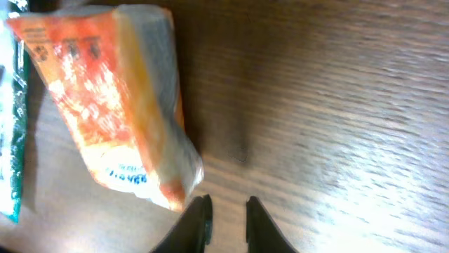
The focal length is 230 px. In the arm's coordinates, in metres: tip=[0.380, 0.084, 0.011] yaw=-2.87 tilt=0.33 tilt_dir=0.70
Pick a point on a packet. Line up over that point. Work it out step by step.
Packet: at (100, 48)
Going straight down, the gripper lands at: (234, 178)
Gap right in the image ≈ -0.031 m
Gap up in the image ≈ 0.065 m
Image right, in the arm's axes = (cos(yaw), sin(yaw)) = (cos(-2.87), sin(-2.87)) = (-0.963, -0.268)
Image up, in the arm's axes = (-sin(yaw), cos(yaw)) = (0.268, -0.963)
Move = gap right × image right + gap up × image up = -0.031 × (-0.963, -0.268) + 0.065 × (0.268, -0.963) = (0.047, -0.054) m
New position = tip + move = (0.380, 0.084) + (0.047, -0.054) = (0.427, 0.030) m
Distance to move = √(0.047² + (-0.054)²) = 0.072 m
Lined up before the move (within 0.02 m)? 0.072 ≥ 0.02, so no
